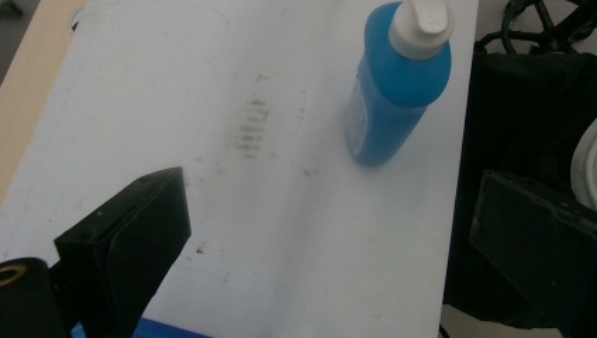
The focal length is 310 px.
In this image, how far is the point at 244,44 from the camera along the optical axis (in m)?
0.381

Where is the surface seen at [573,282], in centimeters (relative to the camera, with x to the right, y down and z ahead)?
(5.5, 2.3, 6.1)

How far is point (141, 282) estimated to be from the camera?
6.9 cm

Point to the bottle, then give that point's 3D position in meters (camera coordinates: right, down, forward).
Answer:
(393,90), at (0.061, -0.049, 0.194)

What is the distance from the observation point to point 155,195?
0.246ft

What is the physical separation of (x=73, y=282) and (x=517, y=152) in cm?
52.0

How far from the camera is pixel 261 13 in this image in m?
0.390

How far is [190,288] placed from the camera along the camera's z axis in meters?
0.319

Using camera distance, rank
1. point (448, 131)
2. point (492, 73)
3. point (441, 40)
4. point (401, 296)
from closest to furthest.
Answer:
point (441, 40) < point (401, 296) < point (448, 131) < point (492, 73)

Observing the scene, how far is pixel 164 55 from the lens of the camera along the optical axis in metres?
0.384

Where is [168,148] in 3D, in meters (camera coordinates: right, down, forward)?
(-0.151, -0.023, 0.356)

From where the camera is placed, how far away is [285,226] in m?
0.328

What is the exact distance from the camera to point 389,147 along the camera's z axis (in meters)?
0.278

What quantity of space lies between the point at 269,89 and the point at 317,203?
148 millimetres

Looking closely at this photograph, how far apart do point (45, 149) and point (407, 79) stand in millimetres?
412

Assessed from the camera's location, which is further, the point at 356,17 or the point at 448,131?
the point at 356,17

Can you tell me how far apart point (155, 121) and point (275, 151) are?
0.493 ft

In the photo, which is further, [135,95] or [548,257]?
[135,95]
